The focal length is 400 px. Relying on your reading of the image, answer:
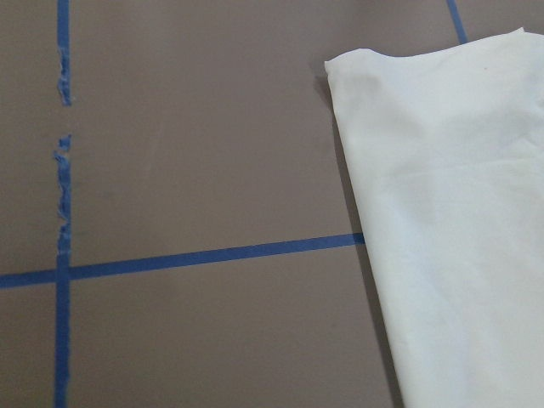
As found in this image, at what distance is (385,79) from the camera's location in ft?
1.278

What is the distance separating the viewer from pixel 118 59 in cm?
35.2

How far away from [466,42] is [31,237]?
454 millimetres

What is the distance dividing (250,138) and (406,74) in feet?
0.577

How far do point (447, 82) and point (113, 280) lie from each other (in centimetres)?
36.4

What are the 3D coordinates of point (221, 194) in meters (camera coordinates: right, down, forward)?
(-0.043, -0.010, 0.332)

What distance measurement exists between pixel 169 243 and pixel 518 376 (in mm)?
306

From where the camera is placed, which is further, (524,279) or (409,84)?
(409,84)

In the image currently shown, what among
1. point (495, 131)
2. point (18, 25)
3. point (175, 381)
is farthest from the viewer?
point (495, 131)

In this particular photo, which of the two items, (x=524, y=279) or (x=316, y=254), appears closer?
(x=316, y=254)

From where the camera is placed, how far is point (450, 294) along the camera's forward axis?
0.337m

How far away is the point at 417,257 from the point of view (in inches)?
13.42

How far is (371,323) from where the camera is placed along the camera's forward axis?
1.051ft

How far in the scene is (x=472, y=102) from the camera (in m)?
0.399

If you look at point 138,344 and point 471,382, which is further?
point 471,382

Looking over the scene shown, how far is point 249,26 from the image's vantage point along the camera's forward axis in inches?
15.08

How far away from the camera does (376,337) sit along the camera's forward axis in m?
0.318

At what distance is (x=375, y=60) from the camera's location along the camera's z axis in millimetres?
393

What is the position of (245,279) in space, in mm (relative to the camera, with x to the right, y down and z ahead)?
(-22, 58, 315)

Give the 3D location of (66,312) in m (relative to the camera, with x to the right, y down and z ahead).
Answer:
(-0.150, 0.078, 0.288)

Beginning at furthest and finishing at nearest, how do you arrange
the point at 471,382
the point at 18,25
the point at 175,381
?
the point at 18,25 > the point at 471,382 > the point at 175,381

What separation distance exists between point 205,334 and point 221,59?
0.244 m
